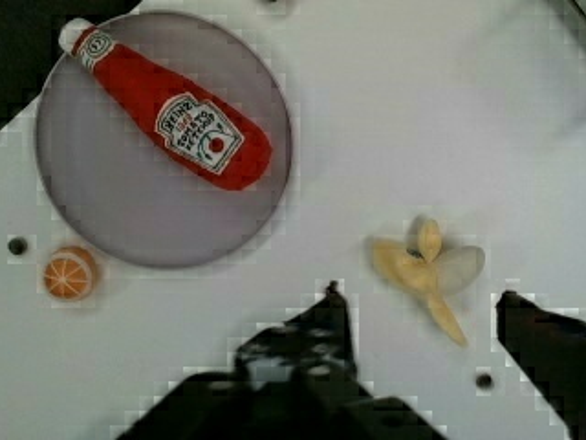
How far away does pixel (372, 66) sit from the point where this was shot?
23 inches

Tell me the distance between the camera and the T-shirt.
not in frame

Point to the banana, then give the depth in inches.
(423, 268), 22 inches

